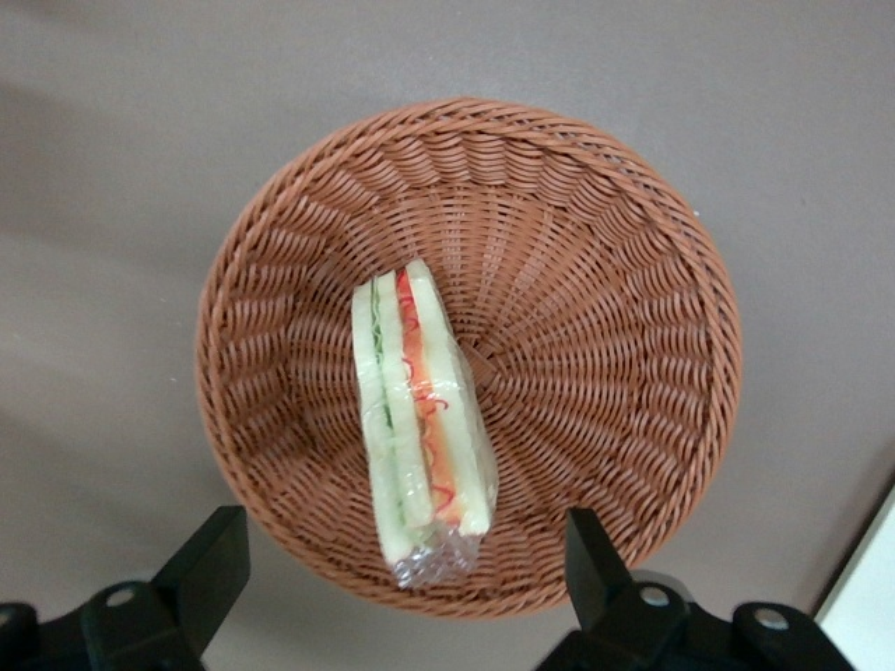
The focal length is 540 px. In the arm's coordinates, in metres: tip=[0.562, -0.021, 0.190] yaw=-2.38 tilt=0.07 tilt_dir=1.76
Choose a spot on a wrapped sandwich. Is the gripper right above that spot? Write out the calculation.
Wrapped sandwich: at (420, 432)
Going straight down, the gripper lands at: (431, 411)
Gap right in the picture ~ -0.005 m
Gap up in the picture ~ -0.009 m
Picture right, in the arm's axes = (cos(yaw), sin(yaw)) = (cos(-2.38), sin(-2.38)) = (-0.724, -0.690)
Picture up, in the arm's axes = (-sin(yaw), cos(yaw)) = (0.690, -0.724)
Move = gap right * picture right + gap up * picture up = -0.005 * (-0.724, -0.690) + (-0.009) * (0.690, -0.724) = (-0.003, 0.010) m
New position = tip + move = (0.562, -0.021) + (-0.003, 0.010) = (0.559, -0.011) m
Distance to move = sqrt((-0.003)**2 + 0.010**2) = 0.010 m
Lined up (within 0.02 m)? 0.010 < 0.02, so yes
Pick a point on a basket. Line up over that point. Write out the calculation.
Basket: at (602, 348)
Going straight down, the gripper lands at: (431, 411)
Gap right in the picture ~ 0.096 m
Gap up in the picture ~ 0.011 m
Picture right, in the arm's axes = (cos(yaw), sin(yaw)) = (cos(-2.38), sin(-2.38)) = (-0.724, -0.690)
Picture up, in the arm's axes = (-sin(yaw), cos(yaw)) = (0.690, -0.724)
Move = gap right * picture right + gap up * picture up = 0.096 * (-0.724, -0.690) + 0.011 * (0.690, -0.724) = (-0.062, -0.074) m
New position = tip + move = (0.562, -0.021) + (-0.062, -0.074) = (0.500, -0.095) m
Distance to move = sqrt((-0.062)**2 + (-0.074)**2) = 0.097 m
Already lined up (within 0.02 m)? 0.097 >= 0.02, so no
